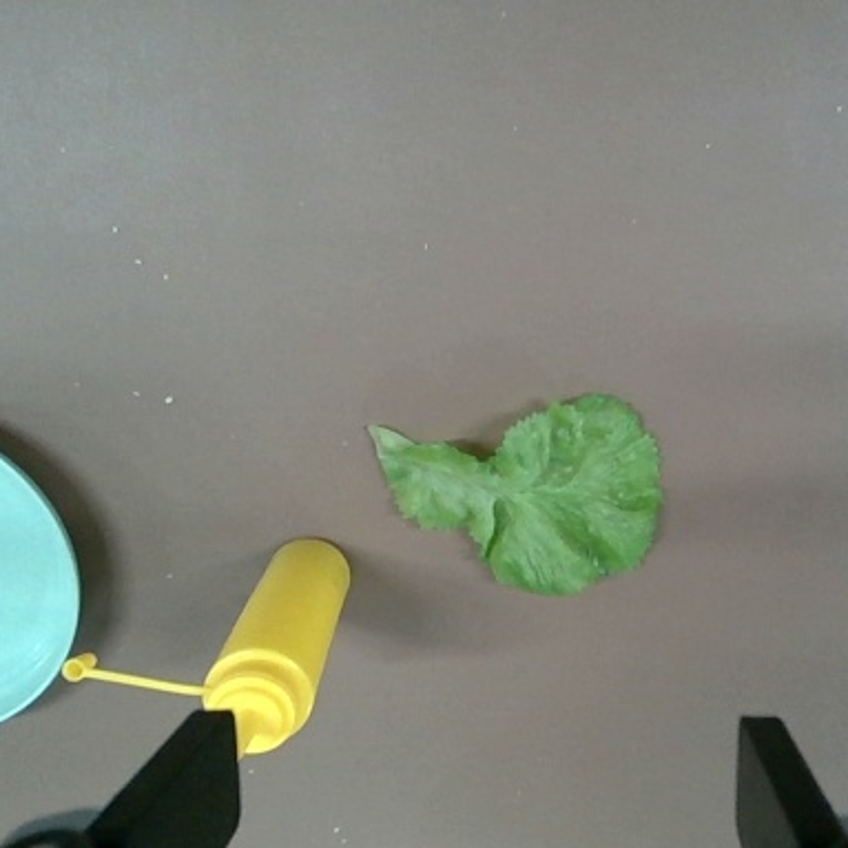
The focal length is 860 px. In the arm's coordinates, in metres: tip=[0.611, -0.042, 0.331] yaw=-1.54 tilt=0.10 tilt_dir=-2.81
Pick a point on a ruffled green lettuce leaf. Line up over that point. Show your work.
Ruffled green lettuce leaf: pixel (536, 494)
Spot straight below the gripper: (509, 406)
Offset right in the picture ≈ 0.014 m
Offset up in the picture ≈ -0.049 m
Picture right, in the arm's axes = (cos(yaw), sin(yaw)) = (cos(-1.54), sin(-1.54)) = (0.031, -1.000)
Picture up, in the arm's axes = (-sin(yaw), cos(yaw)) = (1.000, 0.031)
Move = offset right · picture right + offset up · picture up = 0.014 · (0.031, -1.000) + (-0.049) · (1.000, 0.031) = (-0.049, -0.016) m
Target = tip + move = (0.611, -0.042) + (-0.049, -0.016) = (0.562, -0.058) m
Distance to move = √((-0.049)² + (-0.016)²) = 0.052 m
Lined up already (within 0.02 m)? 0.052 ≥ 0.02, so no
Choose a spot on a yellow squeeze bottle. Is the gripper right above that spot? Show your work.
Yellow squeeze bottle: pixel (277, 649)
Spot straight below the gripper: (509, 406)
Offset right in the picture ≈ -0.106 m
Offset up in the picture ≈ -0.087 m
Picture right, in the arm's axes = (cos(yaw), sin(yaw)) = (cos(-1.54), sin(-1.54)) = (0.031, -1.000)
Picture up, in the arm's axes = (-sin(yaw), cos(yaw)) = (1.000, 0.031)
Move = offset right · picture right + offset up · picture up = -0.106 · (0.031, -1.000) + (-0.087) · (1.000, 0.031) = (-0.090, 0.103) m
Target = tip + move = (0.611, -0.042) + (-0.090, 0.103) = (0.521, 0.061) m
Distance to move = √((-0.090)² + 0.103²) = 0.137 m
Lined up (within 0.02 m)? 0.137 ≥ 0.02, so no
